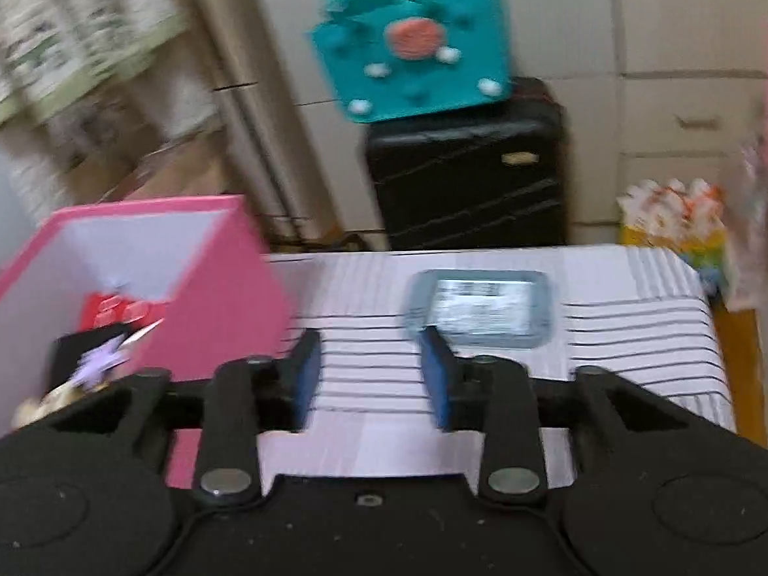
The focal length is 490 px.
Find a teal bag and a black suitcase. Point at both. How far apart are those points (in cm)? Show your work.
Teal bag: at (427, 48), depth ≈ 72.3 cm
Black suitcase: at (470, 177), depth ≈ 82.0 cm
Difference across the image ≈ 21.2 cm
Depth difference = 82.0 - 72.3 = 9.7 cm
Straight-line distance = √(difference across the image² + depth difference²) = √(21.2² + 9.7²) = 23.3 cm
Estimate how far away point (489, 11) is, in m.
0.69
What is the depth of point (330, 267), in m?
0.39
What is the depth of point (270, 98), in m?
1.25
